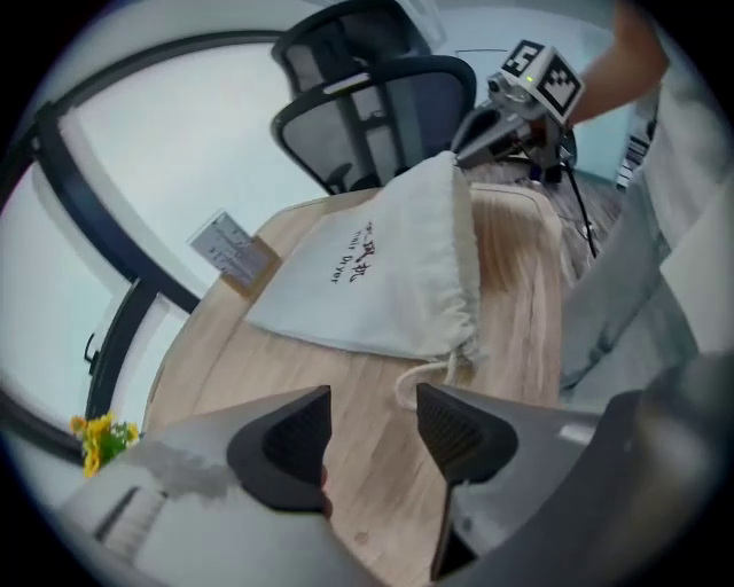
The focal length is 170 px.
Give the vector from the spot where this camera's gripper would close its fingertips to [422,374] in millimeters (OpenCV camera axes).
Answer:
(32, 6, 16)

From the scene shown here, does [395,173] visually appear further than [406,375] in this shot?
Yes

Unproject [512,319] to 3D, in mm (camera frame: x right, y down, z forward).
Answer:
(123, 19, 127)

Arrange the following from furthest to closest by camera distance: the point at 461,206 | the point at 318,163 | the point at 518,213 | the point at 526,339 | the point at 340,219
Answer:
1. the point at 318,163
2. the point at 340,219
3. the point at 518,213
4. the point at 461,206
5. the point at 526,339

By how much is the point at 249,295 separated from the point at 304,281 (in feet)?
0.447

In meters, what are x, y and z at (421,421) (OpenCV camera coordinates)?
(0.028, 0.069, 0.083)

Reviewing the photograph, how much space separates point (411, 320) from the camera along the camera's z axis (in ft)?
0.458

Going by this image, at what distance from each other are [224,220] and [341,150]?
34.7 cm

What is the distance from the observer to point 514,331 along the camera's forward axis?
12.0cm

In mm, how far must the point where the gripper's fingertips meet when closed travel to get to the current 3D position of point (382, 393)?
30

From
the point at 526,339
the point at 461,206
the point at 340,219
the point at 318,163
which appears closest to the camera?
the point at 526,339

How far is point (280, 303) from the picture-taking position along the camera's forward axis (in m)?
0.225

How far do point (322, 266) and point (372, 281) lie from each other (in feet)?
0.303

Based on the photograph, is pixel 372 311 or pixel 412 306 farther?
pixel 372 311

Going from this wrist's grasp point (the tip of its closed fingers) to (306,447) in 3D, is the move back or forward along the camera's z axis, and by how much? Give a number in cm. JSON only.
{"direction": "back", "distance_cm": 4.9}

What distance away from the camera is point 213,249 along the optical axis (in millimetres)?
229

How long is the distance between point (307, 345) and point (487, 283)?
19.7 cm

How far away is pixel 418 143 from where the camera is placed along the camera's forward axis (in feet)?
1.130

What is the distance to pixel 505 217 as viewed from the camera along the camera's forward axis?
0.649 feet

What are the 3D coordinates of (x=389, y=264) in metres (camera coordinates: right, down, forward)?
(0.019, -0.037, 0.185)

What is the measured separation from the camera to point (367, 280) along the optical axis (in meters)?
0.193

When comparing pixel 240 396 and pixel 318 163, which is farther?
pixel 318 163

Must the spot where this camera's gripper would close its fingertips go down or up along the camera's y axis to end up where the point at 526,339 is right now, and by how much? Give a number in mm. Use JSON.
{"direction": "up", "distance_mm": 19}

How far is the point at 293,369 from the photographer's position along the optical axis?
0.545ft

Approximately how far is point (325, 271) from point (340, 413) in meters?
0.174

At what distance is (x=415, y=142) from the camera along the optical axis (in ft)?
1.120
